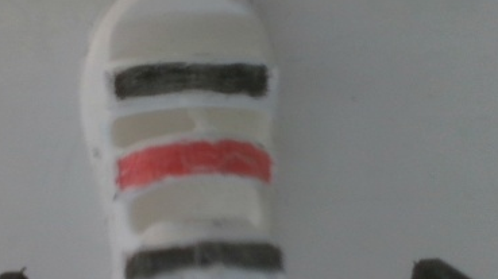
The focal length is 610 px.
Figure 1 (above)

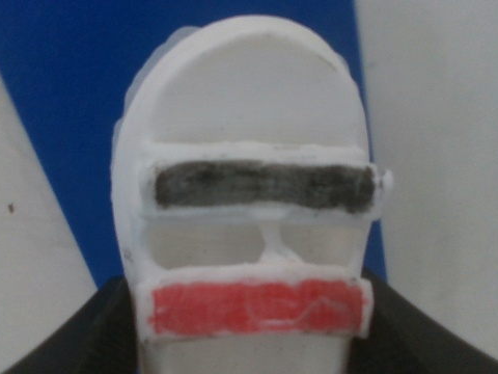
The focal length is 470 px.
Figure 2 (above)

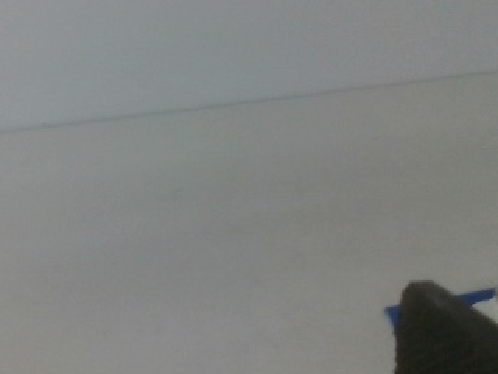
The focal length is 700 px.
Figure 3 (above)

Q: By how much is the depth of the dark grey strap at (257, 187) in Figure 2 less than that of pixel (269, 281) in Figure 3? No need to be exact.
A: 476 mm
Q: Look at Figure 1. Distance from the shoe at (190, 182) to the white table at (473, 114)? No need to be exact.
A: ~112 mm
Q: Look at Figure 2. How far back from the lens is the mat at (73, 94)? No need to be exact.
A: ~139 mm
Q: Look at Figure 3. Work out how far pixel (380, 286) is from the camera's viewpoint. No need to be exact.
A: ~564 mm
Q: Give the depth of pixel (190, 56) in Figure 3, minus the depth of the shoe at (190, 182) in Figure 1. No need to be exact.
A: 526 mm
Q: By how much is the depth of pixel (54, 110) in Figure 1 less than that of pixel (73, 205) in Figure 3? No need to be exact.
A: 442 mm
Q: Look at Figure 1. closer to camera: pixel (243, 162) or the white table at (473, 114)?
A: pixel (243, 162)
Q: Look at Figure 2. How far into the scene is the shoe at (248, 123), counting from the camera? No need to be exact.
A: ~96 mm
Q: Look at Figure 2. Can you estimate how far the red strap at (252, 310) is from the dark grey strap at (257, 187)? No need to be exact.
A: ~23 mm
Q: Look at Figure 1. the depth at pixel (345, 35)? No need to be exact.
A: ~197 mm
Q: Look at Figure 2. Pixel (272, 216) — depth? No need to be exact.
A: ~90 mm
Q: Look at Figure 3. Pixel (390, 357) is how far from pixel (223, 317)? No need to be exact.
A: ~122 mm
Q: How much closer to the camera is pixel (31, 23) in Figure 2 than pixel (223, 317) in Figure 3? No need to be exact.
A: 411 mm
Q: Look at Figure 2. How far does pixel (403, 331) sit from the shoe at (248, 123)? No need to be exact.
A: ~49 mm
